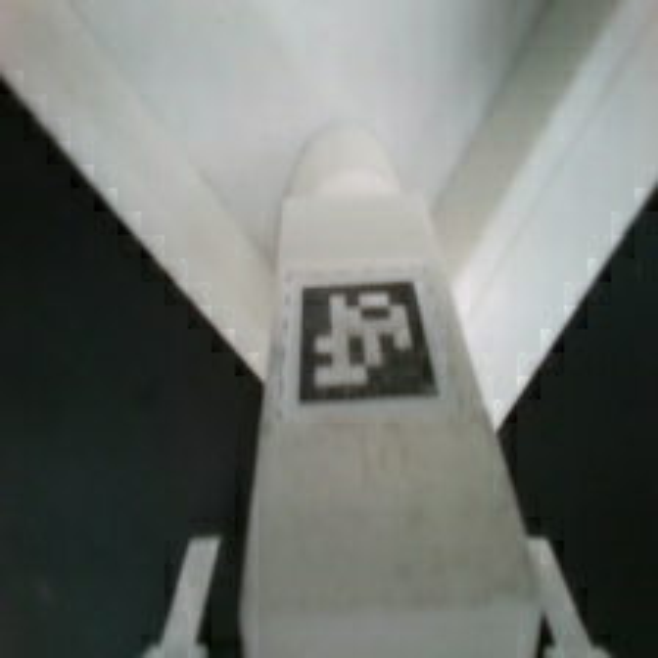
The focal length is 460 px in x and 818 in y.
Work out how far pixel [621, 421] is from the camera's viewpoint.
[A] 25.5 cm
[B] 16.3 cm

[B] 16.3 cm

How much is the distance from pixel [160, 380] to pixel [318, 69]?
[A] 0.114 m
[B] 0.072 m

[B] 0.072 m

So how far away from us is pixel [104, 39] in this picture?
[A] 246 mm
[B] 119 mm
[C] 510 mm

[B] 119 mm

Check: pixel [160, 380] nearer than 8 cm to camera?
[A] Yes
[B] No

[B] No

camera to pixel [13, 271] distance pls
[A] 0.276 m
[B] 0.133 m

[B] 0.133 m

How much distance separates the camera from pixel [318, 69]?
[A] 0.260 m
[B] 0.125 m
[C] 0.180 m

[B] 0.125 m

